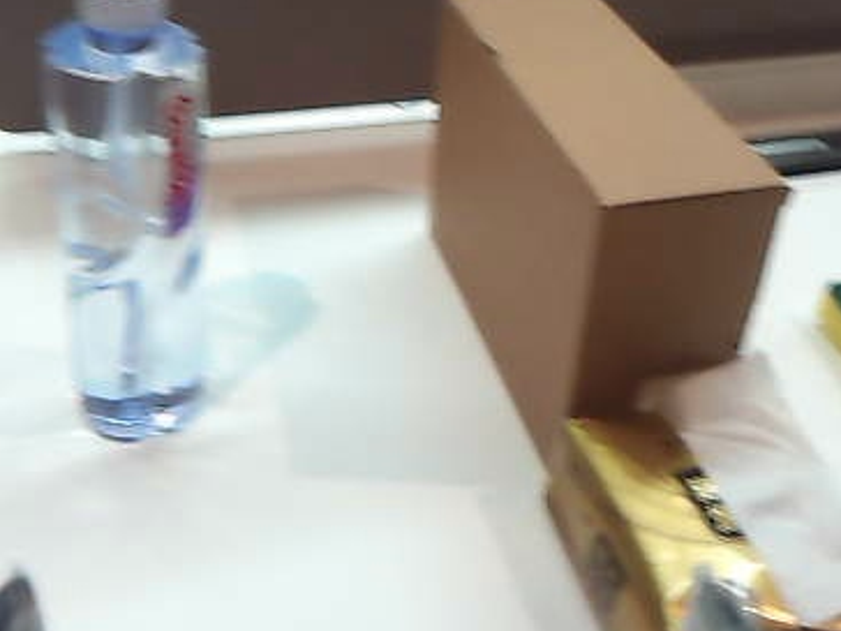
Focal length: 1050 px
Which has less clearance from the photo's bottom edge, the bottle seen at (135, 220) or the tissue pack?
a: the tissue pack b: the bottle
a

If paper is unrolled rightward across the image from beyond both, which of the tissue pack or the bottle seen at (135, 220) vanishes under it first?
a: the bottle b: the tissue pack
a

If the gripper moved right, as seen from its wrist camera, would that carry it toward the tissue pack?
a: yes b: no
a

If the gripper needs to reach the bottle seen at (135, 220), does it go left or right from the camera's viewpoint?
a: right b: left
b

